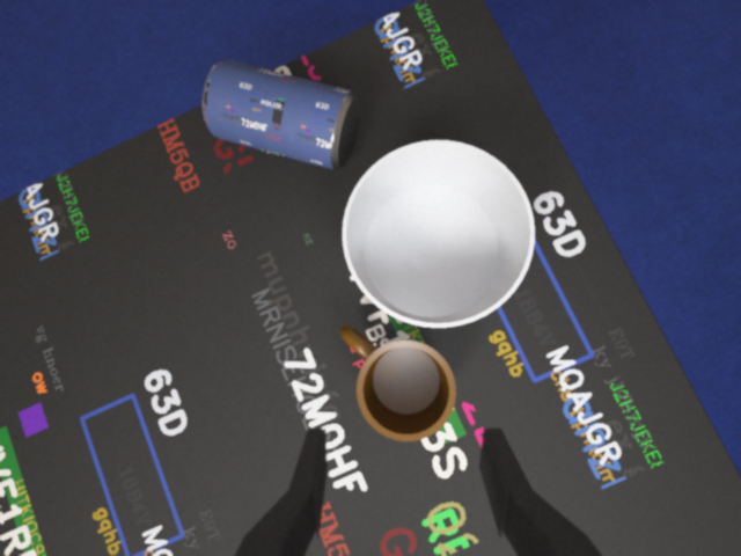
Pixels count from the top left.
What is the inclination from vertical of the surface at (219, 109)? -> 54°
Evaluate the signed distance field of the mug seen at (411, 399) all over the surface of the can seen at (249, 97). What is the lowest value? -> 5.3 inches
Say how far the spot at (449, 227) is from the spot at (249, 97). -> 7.8 inches
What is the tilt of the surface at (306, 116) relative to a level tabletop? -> 15°
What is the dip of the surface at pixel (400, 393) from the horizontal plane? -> 0°
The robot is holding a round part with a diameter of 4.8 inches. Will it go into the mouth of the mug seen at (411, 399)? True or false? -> false
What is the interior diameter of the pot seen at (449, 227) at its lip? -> 5.1 inches
